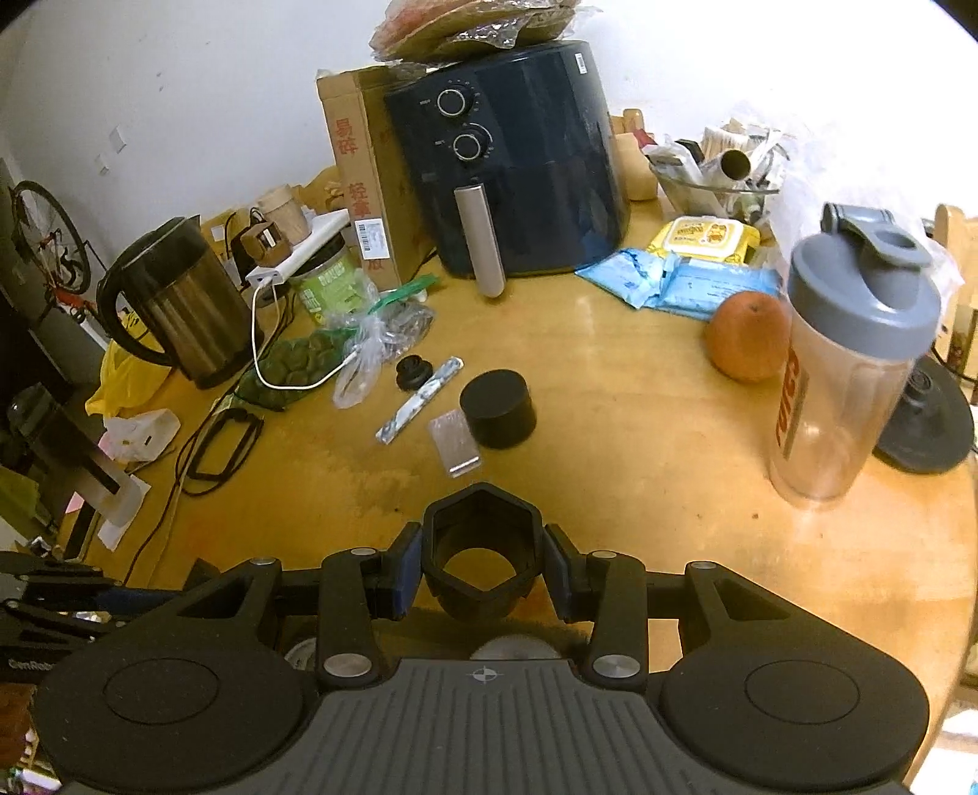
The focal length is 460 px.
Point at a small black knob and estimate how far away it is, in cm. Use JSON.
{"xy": [413, 371], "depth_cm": 47.2}
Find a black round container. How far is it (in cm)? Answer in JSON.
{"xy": [498, 409], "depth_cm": 36.3}
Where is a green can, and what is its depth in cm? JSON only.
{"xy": [326, 284], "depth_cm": 57.4}
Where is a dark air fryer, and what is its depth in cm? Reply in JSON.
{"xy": [514, 159], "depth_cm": 44.2}
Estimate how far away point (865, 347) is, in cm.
15.5
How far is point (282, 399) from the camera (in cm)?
52.5
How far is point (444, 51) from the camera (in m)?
0.364
